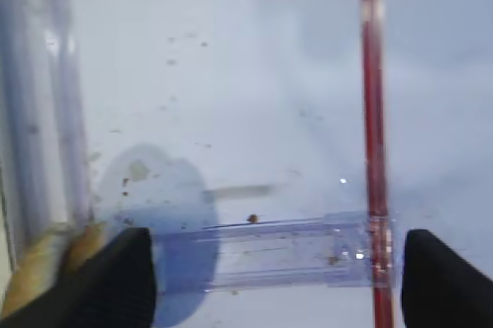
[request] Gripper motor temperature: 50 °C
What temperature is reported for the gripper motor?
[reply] 50 °C
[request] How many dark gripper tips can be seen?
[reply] Two
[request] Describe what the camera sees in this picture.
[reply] A blurry close-up shows a pale, whitish surface scattered with small brown specks. A red rod runs from top to bottom on the right, and clear plastic-looking strips lie across the lower part and along the left side. Two dark gripper tips show at the bottom, with something yellowish-brown in the lower left corner.
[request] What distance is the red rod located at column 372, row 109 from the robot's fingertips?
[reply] about 15.5 cm
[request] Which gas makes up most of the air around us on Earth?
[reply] Nitrogen
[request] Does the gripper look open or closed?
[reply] Open
